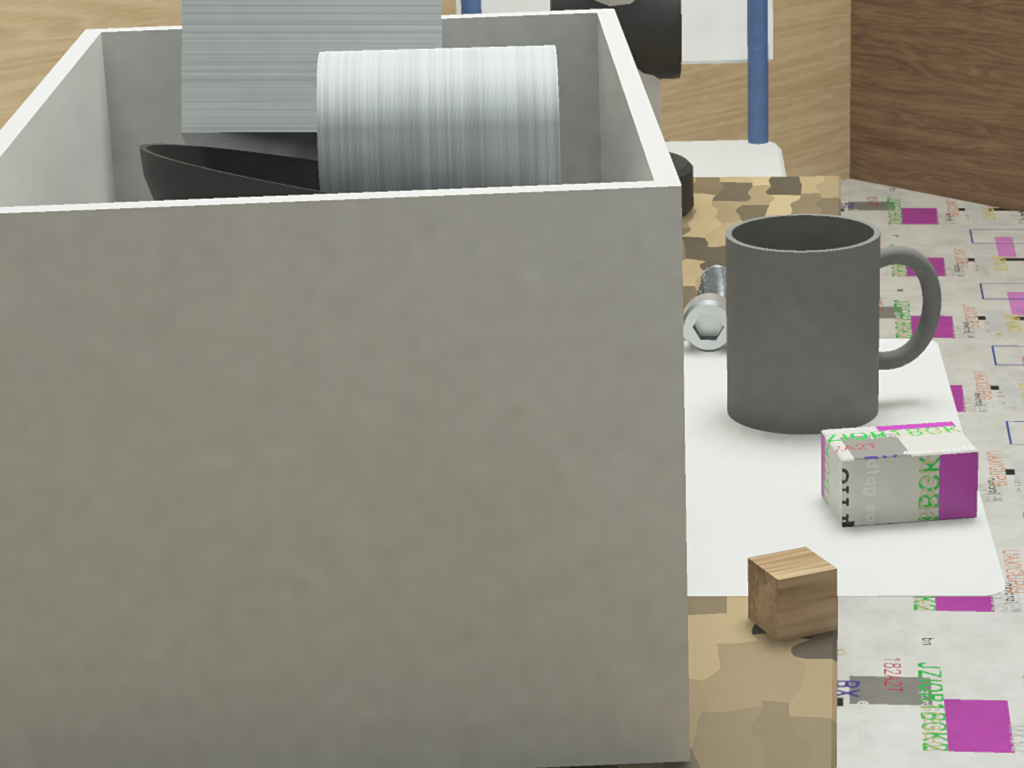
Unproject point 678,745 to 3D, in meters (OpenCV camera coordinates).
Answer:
(0.062, 0.135, 0.913)

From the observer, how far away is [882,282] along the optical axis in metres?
4.30

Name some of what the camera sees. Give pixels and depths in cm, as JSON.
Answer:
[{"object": "mug", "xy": [438, 119], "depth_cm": 97.2}]

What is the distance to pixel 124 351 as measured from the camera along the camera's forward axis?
2.825 feet

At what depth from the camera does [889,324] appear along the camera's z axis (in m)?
4.06

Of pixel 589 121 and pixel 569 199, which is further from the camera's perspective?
pixel 589 121

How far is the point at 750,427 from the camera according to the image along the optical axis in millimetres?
1273

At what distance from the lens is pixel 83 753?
2.980 feet

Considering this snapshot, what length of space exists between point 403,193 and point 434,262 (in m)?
0.03

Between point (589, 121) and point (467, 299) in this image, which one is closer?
point (467, 299)

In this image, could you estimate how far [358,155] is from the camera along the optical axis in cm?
97.3

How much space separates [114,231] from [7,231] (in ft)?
0.12

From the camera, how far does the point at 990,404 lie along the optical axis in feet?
11.98

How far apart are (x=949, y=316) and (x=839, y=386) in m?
2.90

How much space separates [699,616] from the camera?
1.04m

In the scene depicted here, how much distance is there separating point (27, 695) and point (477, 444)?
192 millimetres

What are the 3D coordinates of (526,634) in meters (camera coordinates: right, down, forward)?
(0.005, 0.092, 0.897)

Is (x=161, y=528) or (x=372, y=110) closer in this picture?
(x=161, y=528)
